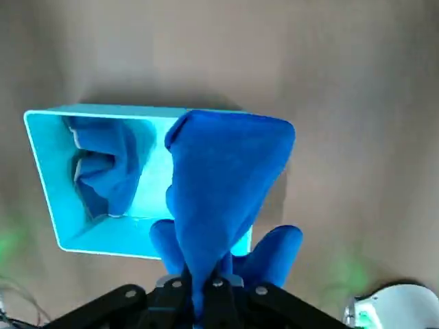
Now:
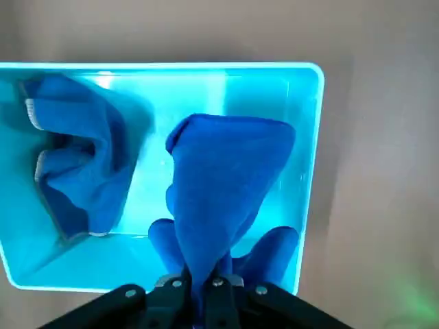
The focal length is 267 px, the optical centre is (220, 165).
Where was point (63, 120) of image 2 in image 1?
[95, 142]
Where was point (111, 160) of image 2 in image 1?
[125, 167]
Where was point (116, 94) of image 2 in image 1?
[130, 119]
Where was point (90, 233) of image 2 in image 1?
[109, 215]
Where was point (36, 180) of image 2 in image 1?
[75, 179]
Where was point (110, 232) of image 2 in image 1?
[123, 214]
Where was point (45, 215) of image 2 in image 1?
[79, 201]
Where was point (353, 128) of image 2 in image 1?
[299, 151]
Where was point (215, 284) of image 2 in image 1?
on the gripper
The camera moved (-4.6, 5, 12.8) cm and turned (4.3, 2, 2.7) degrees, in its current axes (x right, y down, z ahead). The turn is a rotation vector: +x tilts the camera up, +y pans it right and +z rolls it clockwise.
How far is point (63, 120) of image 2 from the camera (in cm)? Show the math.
Same point in image 1: (95, 142)
Lens distortion: small
With the camera's turn undone = (95, 142) rotated by (-4.3, -2, -2.7) degrees = (83, 168)
Shift in y = 168 - 120 = 48 px
Pixels from centre = 168 - 165 = 3 px
Depth = (focal length * move down - pixels from centre * move ahead) / shift = (267 * 5 - 3 * 12.8) / 48 = (1335 - 38.4) / 48 = 1296.6 / 48 = 27.0 cm
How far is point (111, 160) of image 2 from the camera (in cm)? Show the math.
Same point in image 1: (125, 167)
Lens distortion: small
With the camera's turn undone = (125, 167) rotated by (-4.3, -2, -2.7) degrees = (115, 192)
Shift in y = 192 - 160 = 32 px
Pixels from centre = 192 - 165 = 27 px
Depth = (focal length * move down - pixels from centre * move ahead) / shift = (267 * 5 - 27 * 12.8) / 32 = (1335 - 345.6) / 32 = 989.4 / 32 = 30.9 cm
